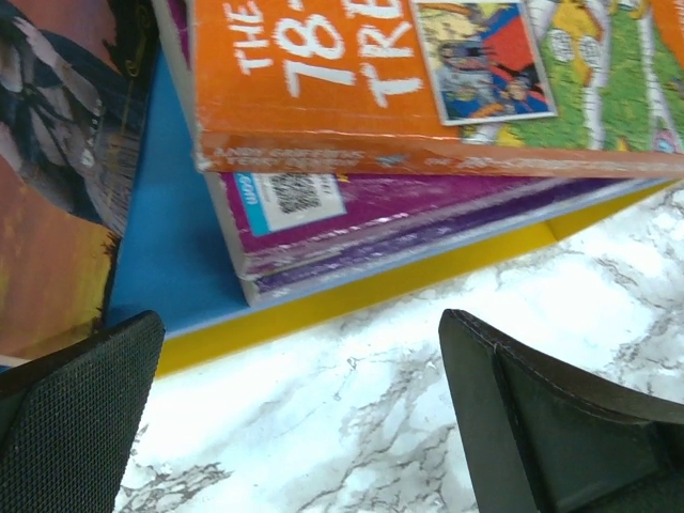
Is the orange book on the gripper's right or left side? right
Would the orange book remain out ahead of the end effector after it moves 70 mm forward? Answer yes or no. no
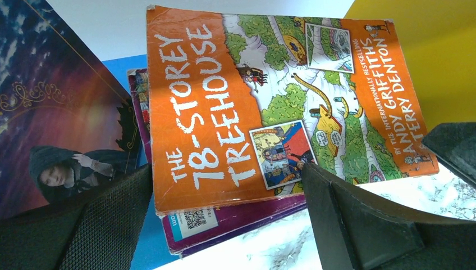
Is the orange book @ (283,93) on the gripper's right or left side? right
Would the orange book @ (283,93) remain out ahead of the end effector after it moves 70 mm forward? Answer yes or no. no
